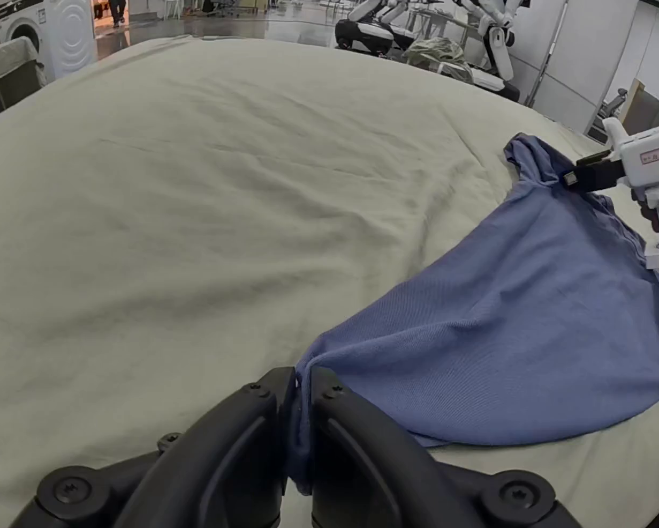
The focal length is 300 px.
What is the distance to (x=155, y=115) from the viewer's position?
0.318 m

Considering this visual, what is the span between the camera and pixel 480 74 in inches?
78.57

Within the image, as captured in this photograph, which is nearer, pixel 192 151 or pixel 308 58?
pixel 192 151

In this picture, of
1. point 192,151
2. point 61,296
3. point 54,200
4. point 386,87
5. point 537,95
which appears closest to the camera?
point 61,296

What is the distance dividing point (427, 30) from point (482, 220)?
4619 millimetres

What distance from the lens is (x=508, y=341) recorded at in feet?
0.600

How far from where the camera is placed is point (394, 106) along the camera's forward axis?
1.543 ft

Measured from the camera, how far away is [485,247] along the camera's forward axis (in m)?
0.236

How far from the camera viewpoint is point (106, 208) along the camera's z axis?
20.3 centimetres

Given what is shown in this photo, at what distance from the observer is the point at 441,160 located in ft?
1.159

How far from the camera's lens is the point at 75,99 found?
344 mm

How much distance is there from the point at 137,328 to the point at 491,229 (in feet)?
0.950

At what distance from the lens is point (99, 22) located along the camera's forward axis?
12.729 feet

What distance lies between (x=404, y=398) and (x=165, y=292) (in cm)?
15.2

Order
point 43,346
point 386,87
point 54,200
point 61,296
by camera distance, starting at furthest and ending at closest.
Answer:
point 386,87
point 54,200
point 61,296
point 43,346

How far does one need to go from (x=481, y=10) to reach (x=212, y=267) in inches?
110.83

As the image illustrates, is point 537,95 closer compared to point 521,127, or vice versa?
point 521,127

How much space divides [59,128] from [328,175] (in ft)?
1.266

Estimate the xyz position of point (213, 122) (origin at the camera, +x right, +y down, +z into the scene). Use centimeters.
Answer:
(-13.8, -17.0, 32.1)

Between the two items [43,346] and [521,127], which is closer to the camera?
[43,346]

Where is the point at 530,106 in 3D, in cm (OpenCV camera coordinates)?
(238.2, -173.7, 272.2)

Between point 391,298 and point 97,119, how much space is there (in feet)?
1.410

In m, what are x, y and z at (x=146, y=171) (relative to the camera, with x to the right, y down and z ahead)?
(-0.171, -0.085, 0.241)
